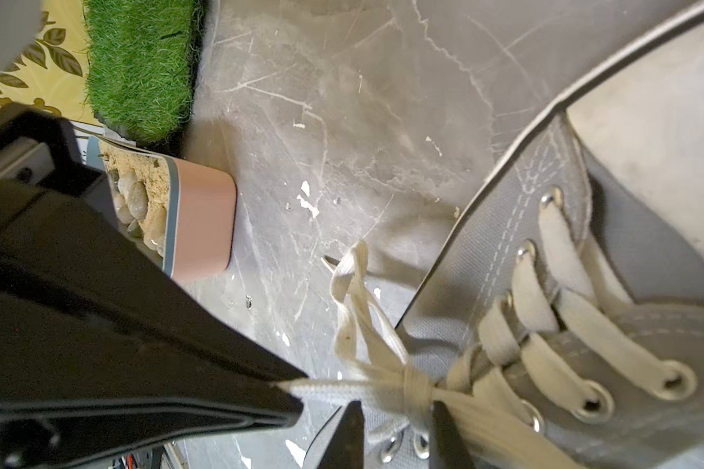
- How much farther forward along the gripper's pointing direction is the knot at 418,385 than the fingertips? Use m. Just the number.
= 0.008
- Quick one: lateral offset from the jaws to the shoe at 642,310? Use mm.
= 56 right
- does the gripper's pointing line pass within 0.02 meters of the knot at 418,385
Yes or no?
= Yes.
